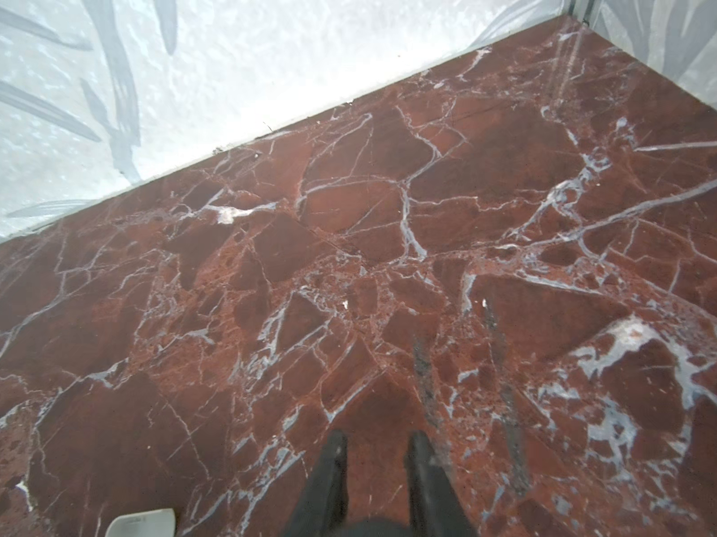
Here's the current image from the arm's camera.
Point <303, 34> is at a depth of 34.5 cm.
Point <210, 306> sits 26.8 cm from the camera.
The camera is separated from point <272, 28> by 33.4 cm.
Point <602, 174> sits 23.6 cm from the camera.
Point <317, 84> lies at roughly 38.5 cm from the camera.
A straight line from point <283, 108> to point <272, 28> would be 8.0 cm long.
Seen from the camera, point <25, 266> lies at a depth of 35.8 cm.
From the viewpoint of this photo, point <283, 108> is 39.6 cm away.
